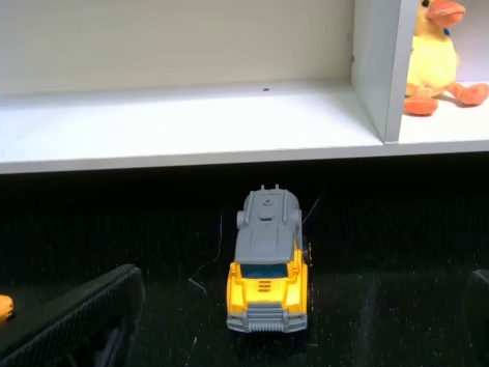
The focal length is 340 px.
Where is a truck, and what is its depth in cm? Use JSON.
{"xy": [267, 276], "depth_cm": 23.3}
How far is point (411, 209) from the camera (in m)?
0.373
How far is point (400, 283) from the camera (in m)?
0.288
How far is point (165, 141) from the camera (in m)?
0.319
